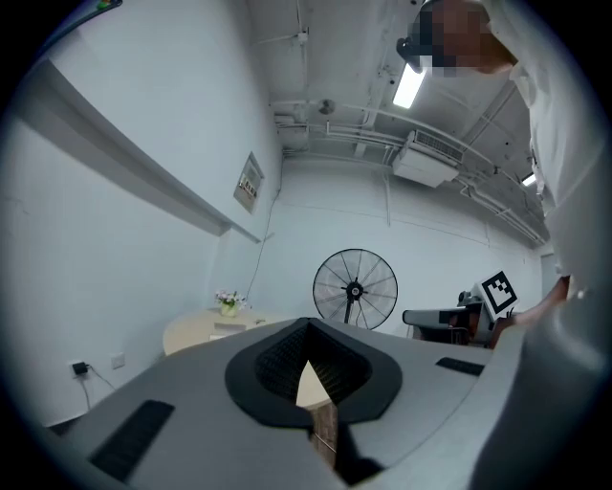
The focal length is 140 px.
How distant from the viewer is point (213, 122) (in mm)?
720

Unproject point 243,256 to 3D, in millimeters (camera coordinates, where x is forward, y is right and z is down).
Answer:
(1625, -738, 137)

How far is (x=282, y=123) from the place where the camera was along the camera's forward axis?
5.642ft

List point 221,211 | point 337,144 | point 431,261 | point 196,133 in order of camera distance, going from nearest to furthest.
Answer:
1. point 196,133
2. point 221,211
3. point 431,261
4. point 337,144

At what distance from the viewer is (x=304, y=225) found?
207.1 cm

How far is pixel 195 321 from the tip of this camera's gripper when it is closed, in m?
0.89

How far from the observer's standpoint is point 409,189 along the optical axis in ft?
7.00

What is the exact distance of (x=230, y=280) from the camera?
55.47 inches

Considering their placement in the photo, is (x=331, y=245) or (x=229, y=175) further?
(x=331, y=245)

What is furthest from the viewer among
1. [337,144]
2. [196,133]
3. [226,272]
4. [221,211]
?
[337,144]

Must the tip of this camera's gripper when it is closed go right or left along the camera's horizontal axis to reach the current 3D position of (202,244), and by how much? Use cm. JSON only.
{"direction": "left", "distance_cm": 87.9}

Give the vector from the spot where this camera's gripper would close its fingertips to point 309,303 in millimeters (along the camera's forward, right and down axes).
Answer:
(1697, 38, 725)

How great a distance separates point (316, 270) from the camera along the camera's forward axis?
1910 millimetres

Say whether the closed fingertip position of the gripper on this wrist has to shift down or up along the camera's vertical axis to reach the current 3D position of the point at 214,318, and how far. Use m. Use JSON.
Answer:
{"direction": "down", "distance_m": 0.403}

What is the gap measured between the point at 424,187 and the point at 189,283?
361.4 centimetres

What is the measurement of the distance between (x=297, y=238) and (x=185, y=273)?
1417mm

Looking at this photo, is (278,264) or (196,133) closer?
(196,133)

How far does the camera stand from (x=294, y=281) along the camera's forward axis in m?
1.88

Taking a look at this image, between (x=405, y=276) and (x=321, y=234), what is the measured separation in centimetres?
137.3

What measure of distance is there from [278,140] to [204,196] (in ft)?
5.72

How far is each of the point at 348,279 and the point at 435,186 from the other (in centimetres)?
241.8

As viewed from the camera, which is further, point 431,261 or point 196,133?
point 431,261

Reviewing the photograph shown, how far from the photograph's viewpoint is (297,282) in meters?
1.88

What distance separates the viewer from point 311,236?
2.02 m

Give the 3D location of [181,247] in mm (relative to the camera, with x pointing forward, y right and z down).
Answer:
(844, -890, 21)

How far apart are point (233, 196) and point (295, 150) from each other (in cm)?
159.5

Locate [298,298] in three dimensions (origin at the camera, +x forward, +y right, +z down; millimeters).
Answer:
(1830, -92, 707)
